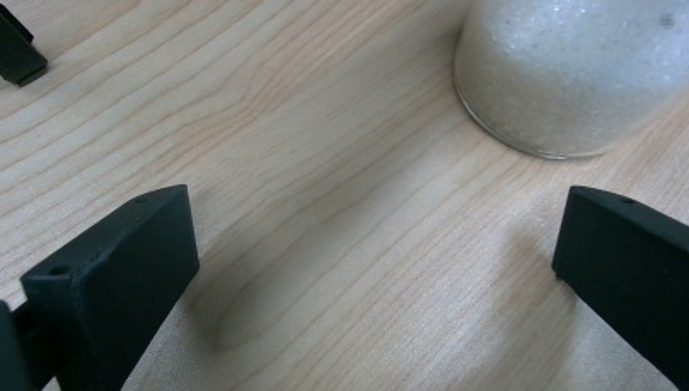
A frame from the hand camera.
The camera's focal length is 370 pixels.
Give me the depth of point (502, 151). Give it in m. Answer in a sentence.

Its depth is about 0.150 meters.

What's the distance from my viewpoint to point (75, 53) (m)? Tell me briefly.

Depth: 0.170 meters.

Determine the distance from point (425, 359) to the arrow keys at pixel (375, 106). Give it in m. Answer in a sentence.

I can't see the arrow keys here.

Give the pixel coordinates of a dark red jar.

I don't see a dark red jar.

